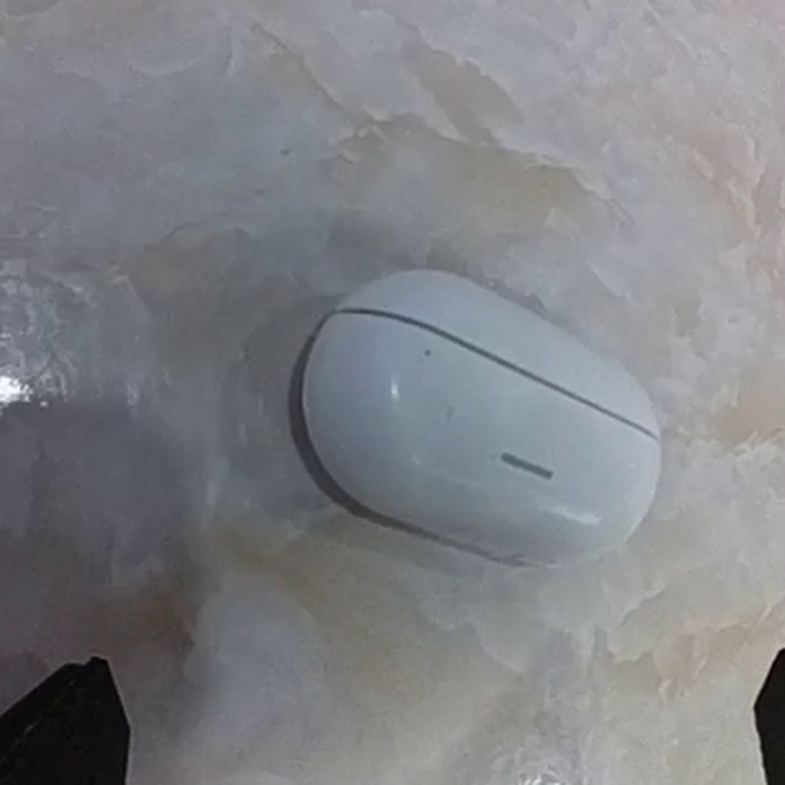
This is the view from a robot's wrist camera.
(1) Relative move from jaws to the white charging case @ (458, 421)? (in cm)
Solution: 0.3cm to the right, 2.4cm up and 3.4cm forward, relative to the hand.
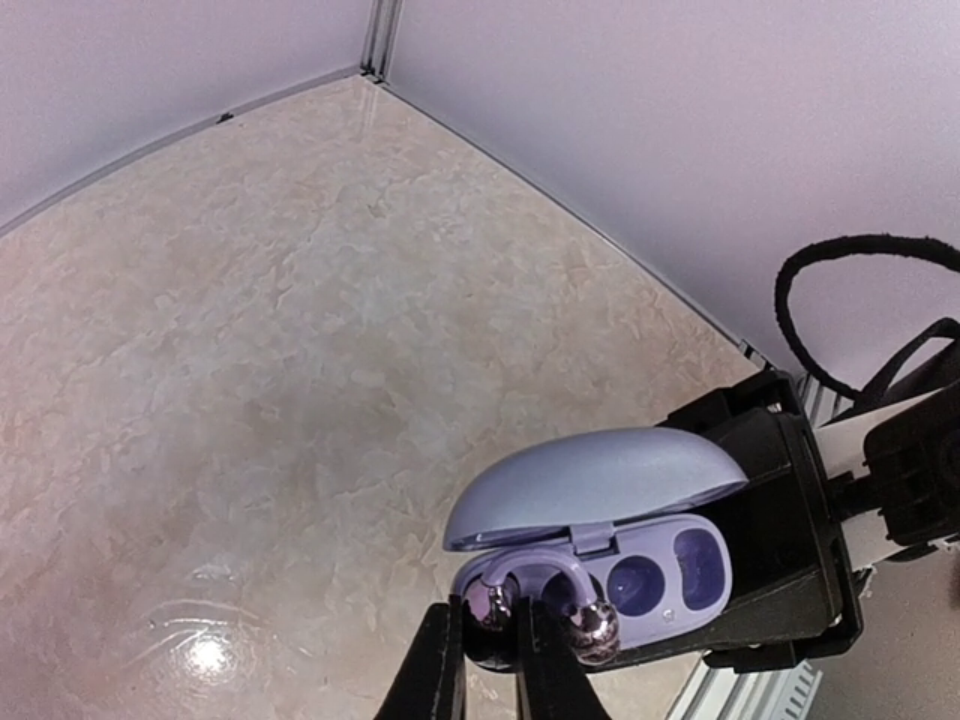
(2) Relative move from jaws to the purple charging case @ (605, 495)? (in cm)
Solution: 2.1cm to the right, 2.6cm up and 0.8cm forward, relative to the hand.
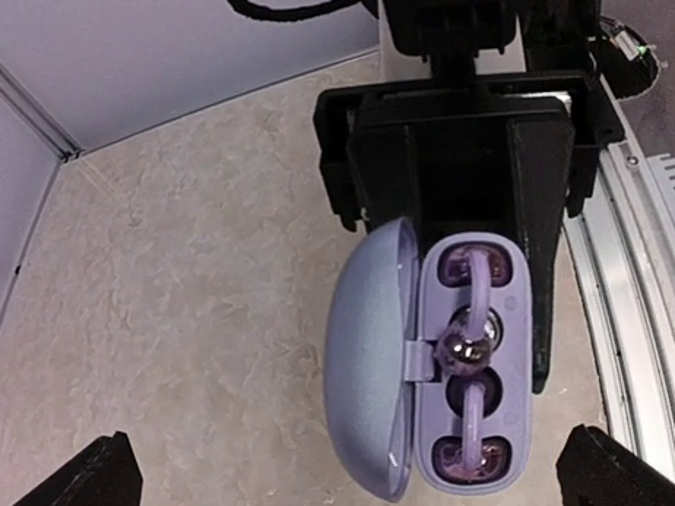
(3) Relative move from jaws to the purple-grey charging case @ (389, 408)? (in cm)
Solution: 0.9cm to the right, 0.8cm up and 0.8cm forward, relative to the hand.
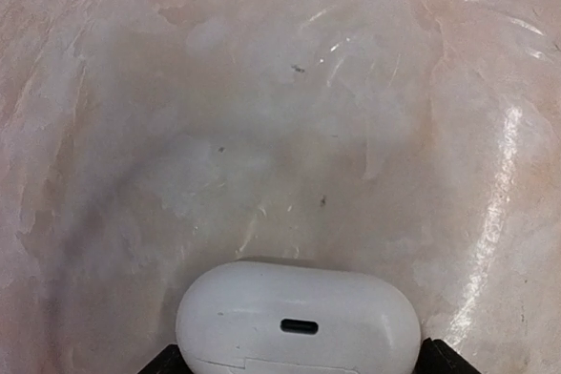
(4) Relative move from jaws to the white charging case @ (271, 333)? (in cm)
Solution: 0.8cm to the left, 2.3cm up and 0.8cm back, relative to the hand.
